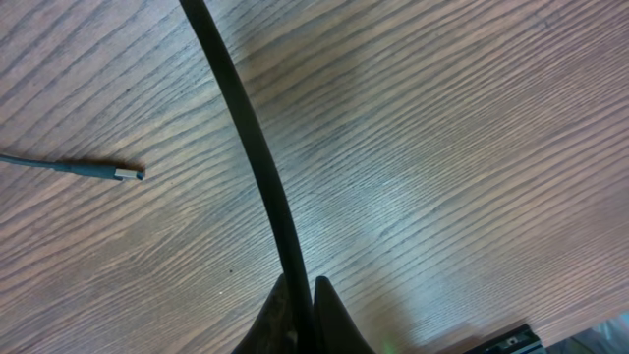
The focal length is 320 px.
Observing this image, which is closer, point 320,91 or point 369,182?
point 320,91

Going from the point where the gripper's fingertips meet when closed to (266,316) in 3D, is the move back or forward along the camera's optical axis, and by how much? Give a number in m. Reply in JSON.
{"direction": "back", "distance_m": 0.026}

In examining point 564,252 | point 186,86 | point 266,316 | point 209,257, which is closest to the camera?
point 266,316

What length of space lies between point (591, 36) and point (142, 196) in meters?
0.32

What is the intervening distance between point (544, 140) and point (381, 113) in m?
0.13

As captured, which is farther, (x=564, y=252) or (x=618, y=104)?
(x=564, y=252)

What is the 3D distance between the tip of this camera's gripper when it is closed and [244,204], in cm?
14.5

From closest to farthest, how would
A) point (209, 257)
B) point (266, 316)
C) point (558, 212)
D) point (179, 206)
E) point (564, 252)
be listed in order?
point (266, 316) < point (179, 206) < point (209, 257) < point (558, 212) < point (564, 252)

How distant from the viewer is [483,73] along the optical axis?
209 mm

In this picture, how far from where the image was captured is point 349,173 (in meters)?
0.23

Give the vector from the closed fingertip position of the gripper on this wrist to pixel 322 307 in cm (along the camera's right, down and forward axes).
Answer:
(0.3, -0.5, -2.2)

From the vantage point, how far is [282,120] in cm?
20.7

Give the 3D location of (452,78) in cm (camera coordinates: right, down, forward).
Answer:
(9.2, -6.4, 20.8)

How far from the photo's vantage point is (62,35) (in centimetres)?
17.2

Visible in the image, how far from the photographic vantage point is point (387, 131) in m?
0.22

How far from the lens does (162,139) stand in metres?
0.20

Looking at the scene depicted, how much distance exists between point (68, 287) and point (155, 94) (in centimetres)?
17.3

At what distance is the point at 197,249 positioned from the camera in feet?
0.80

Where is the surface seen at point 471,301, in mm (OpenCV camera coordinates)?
(155, 122, 306)

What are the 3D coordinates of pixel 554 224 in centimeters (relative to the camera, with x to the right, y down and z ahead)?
(21.2, 4.3, 27.5)

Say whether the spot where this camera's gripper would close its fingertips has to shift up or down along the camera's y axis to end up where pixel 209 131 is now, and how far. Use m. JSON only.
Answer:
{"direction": "up", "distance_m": 0.063}

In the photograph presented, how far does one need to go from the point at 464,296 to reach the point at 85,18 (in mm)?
360

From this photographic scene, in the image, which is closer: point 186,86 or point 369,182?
point 186,86

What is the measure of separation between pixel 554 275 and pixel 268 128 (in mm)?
308

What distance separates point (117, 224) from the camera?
0.23 meters

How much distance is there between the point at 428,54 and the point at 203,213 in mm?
186

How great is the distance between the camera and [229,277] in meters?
0.26
